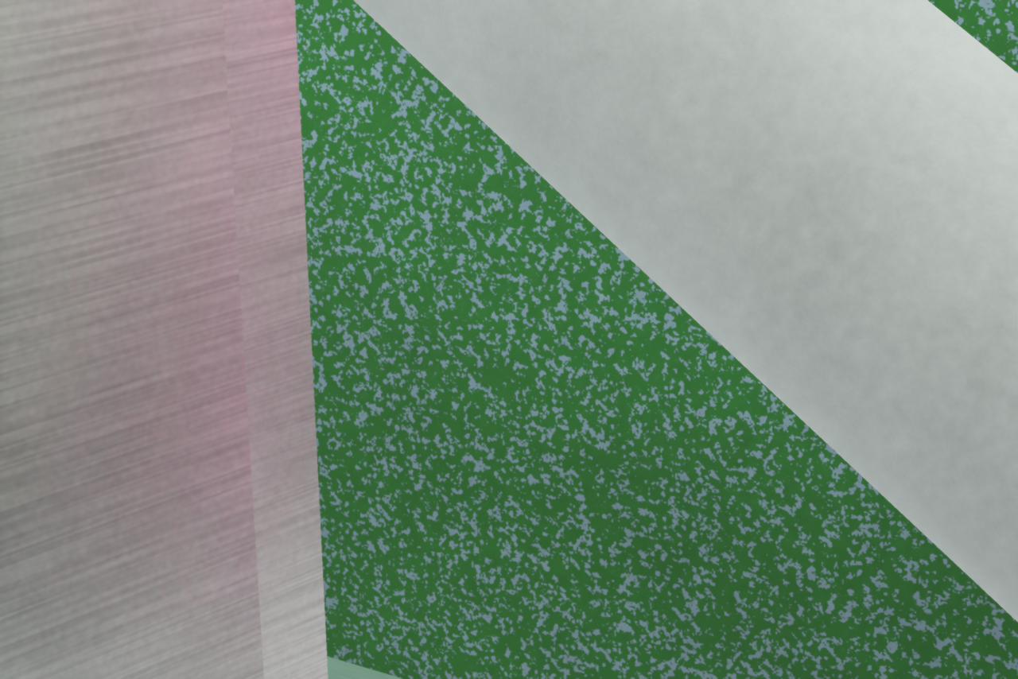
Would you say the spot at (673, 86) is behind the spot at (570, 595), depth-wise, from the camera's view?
nope
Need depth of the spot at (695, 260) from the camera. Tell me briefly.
Its depth is about 33.0 centimetres.
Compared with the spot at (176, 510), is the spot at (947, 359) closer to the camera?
nope
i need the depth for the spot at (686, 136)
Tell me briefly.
Its depth is about 32.4 centimetres.
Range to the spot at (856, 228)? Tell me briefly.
31.0 centimetres, roughly.
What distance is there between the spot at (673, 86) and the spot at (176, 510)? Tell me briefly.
12.3 centimetres
